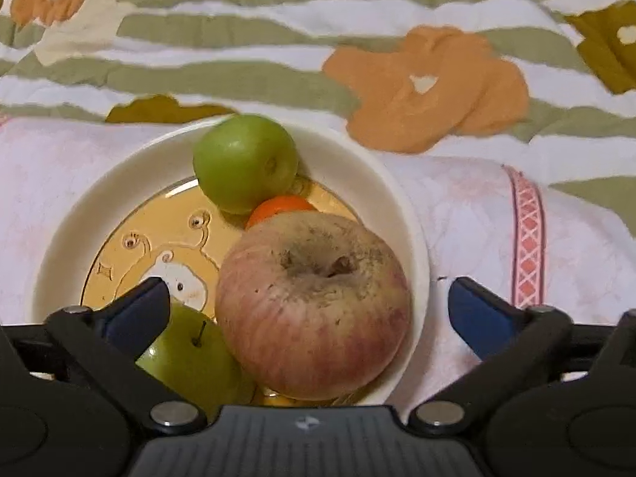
Input: need width of the green apple seen at (246, 162)
No need to be exact.
Output: 2 in.
Input: Which one is more distant from the lens: the green apple seen at (246, 162) or the red apple seen at (314, 296)?
Output: The green apple.
Input: Estimate the camera's range to the flowered quilt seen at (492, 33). No need to be exact.
Output: 24 in.
Input: With the gripper opened to 3.4 in, will the red apple seen at (314, 296) fit between the fingers? True or false?
Output: True.
